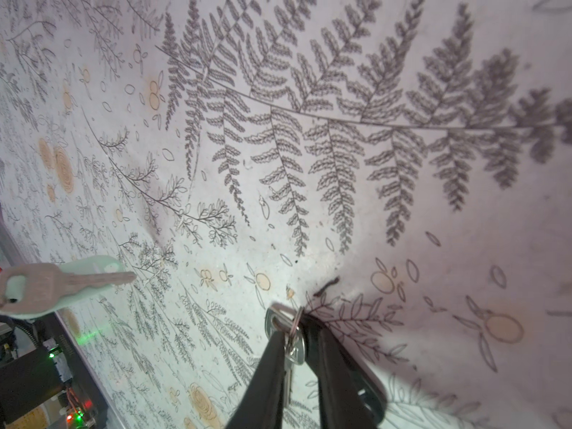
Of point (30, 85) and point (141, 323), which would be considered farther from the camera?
point (30, 85)

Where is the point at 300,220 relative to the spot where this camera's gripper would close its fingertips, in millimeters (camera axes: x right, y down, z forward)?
(1, -46, 1)

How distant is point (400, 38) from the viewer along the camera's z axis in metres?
0.064

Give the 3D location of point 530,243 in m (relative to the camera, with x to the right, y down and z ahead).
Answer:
(0.063, 0.007, 0.058)

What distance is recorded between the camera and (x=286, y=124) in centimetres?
9.0

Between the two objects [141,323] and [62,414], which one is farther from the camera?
[62,414]

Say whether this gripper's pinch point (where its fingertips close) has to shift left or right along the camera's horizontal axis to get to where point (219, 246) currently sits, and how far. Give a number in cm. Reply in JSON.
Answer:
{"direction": "left", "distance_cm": 3.9}

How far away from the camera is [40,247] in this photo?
0.337 m

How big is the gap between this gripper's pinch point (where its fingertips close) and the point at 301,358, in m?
0.017

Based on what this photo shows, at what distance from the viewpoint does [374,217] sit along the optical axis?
7.9 cm

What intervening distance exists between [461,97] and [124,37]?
16.7 centimetres

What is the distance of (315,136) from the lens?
8.5cm

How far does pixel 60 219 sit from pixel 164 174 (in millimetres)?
209

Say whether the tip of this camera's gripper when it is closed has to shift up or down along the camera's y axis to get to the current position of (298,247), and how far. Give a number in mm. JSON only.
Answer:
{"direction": "up", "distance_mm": 36}

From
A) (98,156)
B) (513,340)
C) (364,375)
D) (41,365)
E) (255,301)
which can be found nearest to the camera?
(513,340)

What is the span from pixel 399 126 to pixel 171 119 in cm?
11.2

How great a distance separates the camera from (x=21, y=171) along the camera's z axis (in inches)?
12.20

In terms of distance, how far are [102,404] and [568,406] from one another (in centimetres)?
42.8

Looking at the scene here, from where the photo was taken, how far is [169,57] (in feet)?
0.389

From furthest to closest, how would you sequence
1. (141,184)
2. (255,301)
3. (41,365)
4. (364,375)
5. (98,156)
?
(41,365) → (98,156) → (141,184) → (255,301) → (364,375)

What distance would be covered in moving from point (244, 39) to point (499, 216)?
0.102m

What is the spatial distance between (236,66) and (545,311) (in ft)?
0.411

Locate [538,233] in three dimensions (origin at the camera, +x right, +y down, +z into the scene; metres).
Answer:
(0.064, 0.005, 0.057)

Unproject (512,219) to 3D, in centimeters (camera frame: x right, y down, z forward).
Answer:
(5.9, 0.1, 5.9)

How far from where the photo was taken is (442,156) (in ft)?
0.212

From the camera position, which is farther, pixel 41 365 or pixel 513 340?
pixel 41 365

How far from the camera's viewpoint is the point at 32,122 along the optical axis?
24.9 cm
